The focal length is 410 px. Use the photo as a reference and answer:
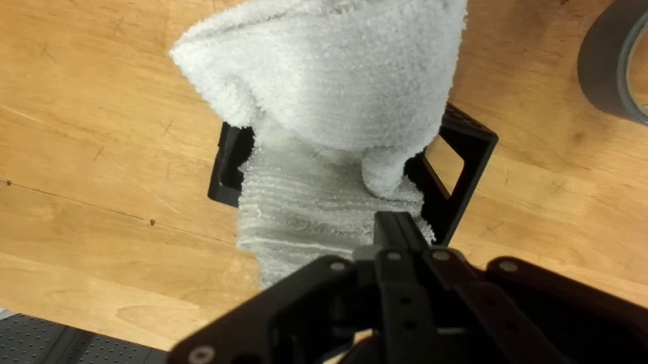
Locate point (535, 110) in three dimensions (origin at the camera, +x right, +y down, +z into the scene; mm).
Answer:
(168, -57, 325)

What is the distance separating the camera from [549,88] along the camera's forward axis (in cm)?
31.8

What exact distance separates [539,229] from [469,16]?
19.3 cm

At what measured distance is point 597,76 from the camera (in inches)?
11.42

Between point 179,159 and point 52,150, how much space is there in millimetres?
114

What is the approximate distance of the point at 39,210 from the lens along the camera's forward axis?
0.380 m

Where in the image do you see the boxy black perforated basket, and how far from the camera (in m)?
(467,182), 0.207 m

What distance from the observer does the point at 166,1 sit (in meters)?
0.309

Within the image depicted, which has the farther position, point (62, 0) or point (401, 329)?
point (62, 0)

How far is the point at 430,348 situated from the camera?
78 mm

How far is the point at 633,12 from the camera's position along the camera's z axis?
0.868 ft

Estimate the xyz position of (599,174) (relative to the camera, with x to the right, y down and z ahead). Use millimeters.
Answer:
(230, -7, 340)

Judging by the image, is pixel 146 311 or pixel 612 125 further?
pixel 146 311

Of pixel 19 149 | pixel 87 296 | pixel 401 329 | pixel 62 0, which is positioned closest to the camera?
pixel 401 329

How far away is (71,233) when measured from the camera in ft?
1.269

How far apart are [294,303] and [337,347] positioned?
27mm

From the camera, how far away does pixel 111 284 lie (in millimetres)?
405

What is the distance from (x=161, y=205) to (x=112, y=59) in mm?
130

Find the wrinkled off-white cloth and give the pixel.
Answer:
(346,87)
